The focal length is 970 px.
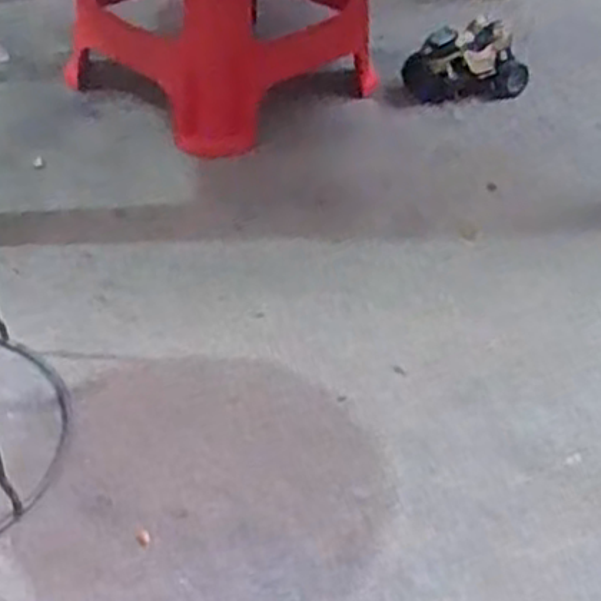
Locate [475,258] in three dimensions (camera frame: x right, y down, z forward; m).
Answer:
(0.217, -0.055, 1.247)

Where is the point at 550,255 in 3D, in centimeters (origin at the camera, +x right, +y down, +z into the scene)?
(31.0, -5.9, 125.9)

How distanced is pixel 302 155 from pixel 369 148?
0.329 feet

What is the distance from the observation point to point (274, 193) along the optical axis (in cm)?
130.6

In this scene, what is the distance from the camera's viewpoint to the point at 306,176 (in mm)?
1345

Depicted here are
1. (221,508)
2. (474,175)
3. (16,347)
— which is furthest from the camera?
(474,175)

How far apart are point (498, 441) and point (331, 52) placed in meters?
0.731

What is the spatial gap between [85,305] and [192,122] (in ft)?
1.545

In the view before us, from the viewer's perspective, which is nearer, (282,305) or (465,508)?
(465,508)

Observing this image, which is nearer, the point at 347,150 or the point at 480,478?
the point at 480,478

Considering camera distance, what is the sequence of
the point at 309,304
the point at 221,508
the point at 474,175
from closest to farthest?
the point at 221,508, the point at 309,304, the point at 474,175

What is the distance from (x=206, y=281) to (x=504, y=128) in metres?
0.595

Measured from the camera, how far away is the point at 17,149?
1.404 metres

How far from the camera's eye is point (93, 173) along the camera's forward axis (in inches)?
53.75

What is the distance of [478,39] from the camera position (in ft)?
5.094

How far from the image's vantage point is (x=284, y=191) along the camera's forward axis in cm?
131.2

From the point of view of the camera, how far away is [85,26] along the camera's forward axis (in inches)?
63.02

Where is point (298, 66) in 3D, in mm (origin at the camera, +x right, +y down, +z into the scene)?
(-3, -350, 1438)

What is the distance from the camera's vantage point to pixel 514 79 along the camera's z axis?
1.584 m

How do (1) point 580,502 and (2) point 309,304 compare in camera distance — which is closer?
(1) point 580,502

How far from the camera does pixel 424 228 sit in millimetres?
1279

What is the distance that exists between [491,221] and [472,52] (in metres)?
0.369

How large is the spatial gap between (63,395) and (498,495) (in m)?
0.433
